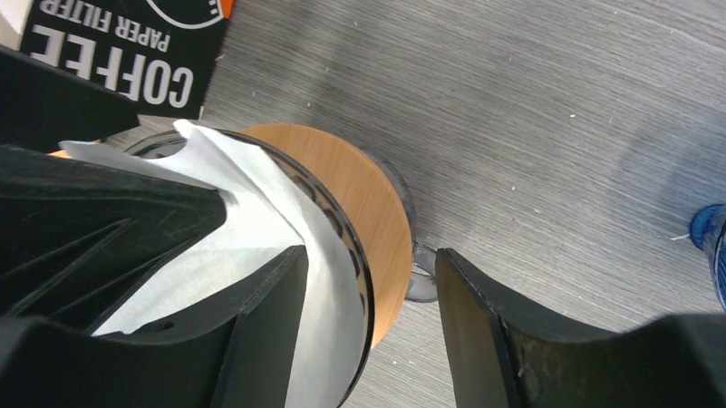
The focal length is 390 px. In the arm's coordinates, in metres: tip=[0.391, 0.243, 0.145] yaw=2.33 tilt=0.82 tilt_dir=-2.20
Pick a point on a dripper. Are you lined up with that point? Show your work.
Dripper: pixel (333, 222)
Spot straight below the gripper: (368, 255)
Gap right in the image ≈ -0.004 m
Gap up in the image ≈ 0.016 m
Image right, in the arm's axes = (cos(yaw), sin(yaw)) = (cos(2.33), sin(2.33)) = (-0.688, 0.725)
Image up, in the arm's axes = (-sin(yaw), cos(yaw)) = (-0.725, -0.688)
Move = gap right * image right + gap up * image up = -0.004 * (-0.688, 0.725) + 0.016 * (-0.725, -0.688) = (-0.009, -0.014) m
New position = tip + move = (0.391, 0.243) + (-0.009, -0.014) = (0.382, 0.229) m
Distance to move = sqrt((-0.009)^2 + (-0.014)^2) = 0.017 m
Lined up (within 0.02 m)? 0.017 < 0.02, so yes
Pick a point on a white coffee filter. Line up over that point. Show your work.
White coffee filter: pixel (260, 212)
Spot straight below the gripper: (368, 255)
Gap right in the image ≈ -0.034 m
Gap up in the image ≈ 0.017 m
Image right, in the arm's axes = (cos(yaw), sin(yaw)) = (cos(2.33), sin(2.33)) = (-0.688, 0.725)
Image up, in the arm's axes = (-sin(yaw), cos(yaw)) = (-0.725, -0.688)
Move = gap right * image right + gap up * image up = -0.034 * (-0.688, 0.725) + 0.017 * (-0.725, -0.688) = (0.011, -0.036) m
New position = tip + move = (0.391, 0.243) + (0.011, -0.036) = (0.402, 0.207) m
Distance to move = sqrt(0.011^2 + (-0.036)^2) = 0.038 m
Already lined up (within 0.02 m)? 0.038 >= 0.02, so no
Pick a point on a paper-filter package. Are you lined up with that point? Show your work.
Paper-filter package: pixel (133, 67)
Spot straight below the gripper: (368, 255)
Gap right in the image ≈ -0.148 m
Gap up in the image ≈ 0.092 m
Image right, in the arm's axes = (cos(yaw), sin(yaw)) = (cos(2.33), sin(2.33)) = (-0.688, 0.725)
Image up, in the arm's axes = (-sin(yaw), cos(yaw)) = (-0.725, -0.688)
Move = gap right * image right + gap up * image up = -0.148 * (-0.688, 0.725) + 0.092 * (-0.725, -0.688) = (0.035, -0.171) m
New position = tip + move = (0.391, 0.243) + (0.035, -0.171) = (0.426, 0.072) m
Distance to move = sqrt(0.035^2 + (-0.171)^2) = 0.175 m
Lined up (within 0.02 m)? 0.175 >= 0.02, so no
